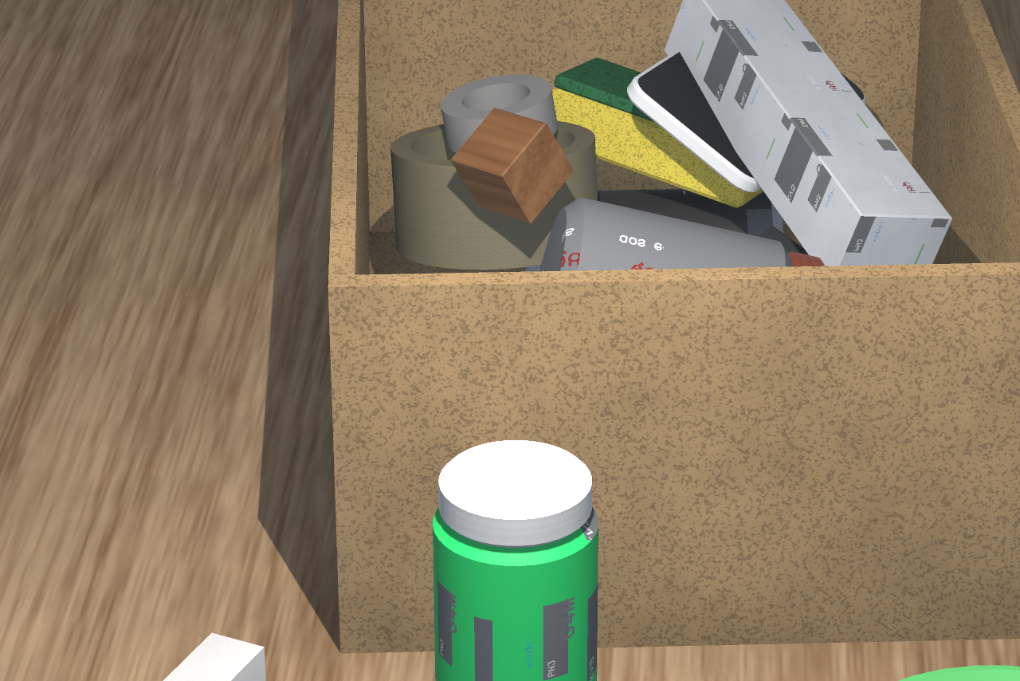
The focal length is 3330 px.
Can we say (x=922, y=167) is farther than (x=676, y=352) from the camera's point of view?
Yes

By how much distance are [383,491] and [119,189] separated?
0.482 metres

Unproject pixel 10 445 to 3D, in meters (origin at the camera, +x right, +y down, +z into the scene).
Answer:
(-0.230, 0.048, 1.532)

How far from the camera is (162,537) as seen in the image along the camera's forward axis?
1.459 meters

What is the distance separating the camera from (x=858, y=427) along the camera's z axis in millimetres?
1335

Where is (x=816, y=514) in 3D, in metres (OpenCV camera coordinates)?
(0.125, 0.071, 1.353)

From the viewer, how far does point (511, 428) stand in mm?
1330

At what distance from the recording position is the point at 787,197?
1477mm

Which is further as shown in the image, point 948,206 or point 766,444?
point 948,206

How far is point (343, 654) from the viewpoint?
1377mm

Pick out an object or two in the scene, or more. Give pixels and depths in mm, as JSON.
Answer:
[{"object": "block", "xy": [512, 165], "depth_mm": 1444}]

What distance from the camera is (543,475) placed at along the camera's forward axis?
4.015ft

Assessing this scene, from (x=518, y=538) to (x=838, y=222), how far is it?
301 mm

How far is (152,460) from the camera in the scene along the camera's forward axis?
151.9cm

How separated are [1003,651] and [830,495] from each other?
0.103 meters

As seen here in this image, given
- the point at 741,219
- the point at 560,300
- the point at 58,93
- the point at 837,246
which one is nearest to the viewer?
the point at 560,300

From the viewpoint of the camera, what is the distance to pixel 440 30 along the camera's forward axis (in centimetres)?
166.9

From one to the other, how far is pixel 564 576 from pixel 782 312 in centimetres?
16.1
